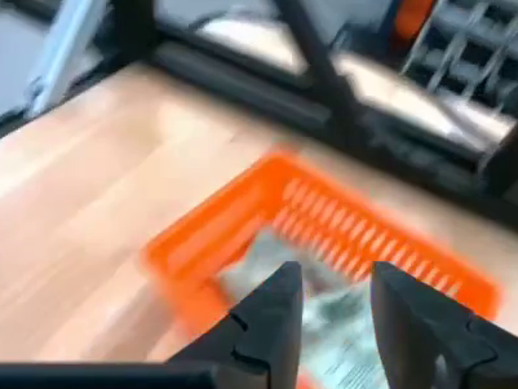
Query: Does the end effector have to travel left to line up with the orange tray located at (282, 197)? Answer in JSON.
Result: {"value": true}
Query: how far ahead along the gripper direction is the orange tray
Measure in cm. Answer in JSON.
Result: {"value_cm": 14.9}
